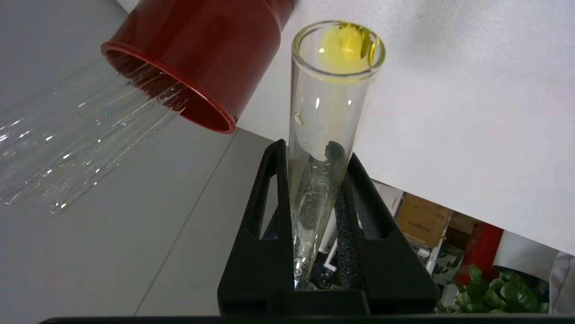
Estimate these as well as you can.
Operator: Work out how far the surface at 533,223 is from the camera's viewpoint. I need it in centimetres.
Robot: 30.7
Operator: which one is more distant the surface at 514,127 or the surface at 100,251
Robot: surface at 100,251
Operator: Tell me the distance between the surface at 179,19 and the surface at 514,127. I need it in centimetres.
Robot: 21.5
Operator: What distance separates the surface at 50,272 from the surface at 204,19? I need it in centimetres.
Robot: 38.3
Operator: Give the depth of the surface at 50,272 relative to the camera. I need it in centimetres.
Robot: 35.0
